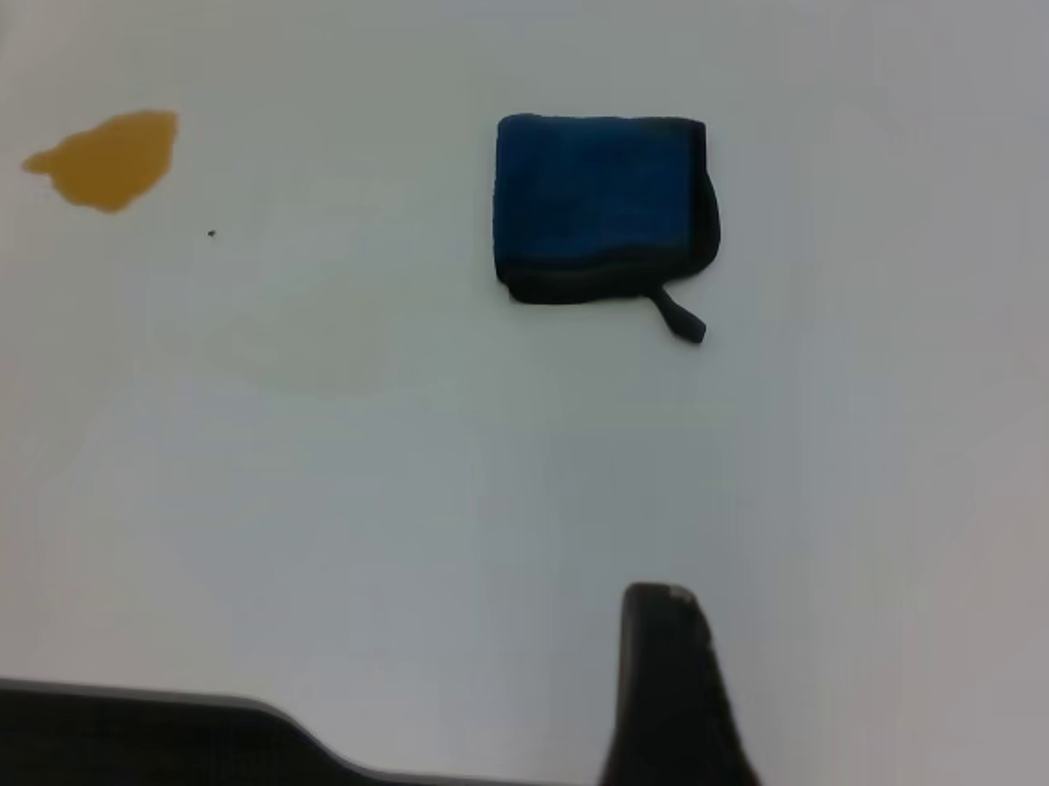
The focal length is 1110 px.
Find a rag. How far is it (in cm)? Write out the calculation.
Location: (602, 201)
Edges: (492, 225), (718, 231)
Span in pixels = sqrt((718 - 492)^2 + (231 - 225)^2) = 226 px
Real span ≈ 11.8 cm
Distance from the camera = focal length * real span / span in pixels = 1110 * 11.8 / 226 = 58.0 cm
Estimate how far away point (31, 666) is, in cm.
47.7
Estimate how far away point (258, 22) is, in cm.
67.5
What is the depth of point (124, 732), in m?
0.463
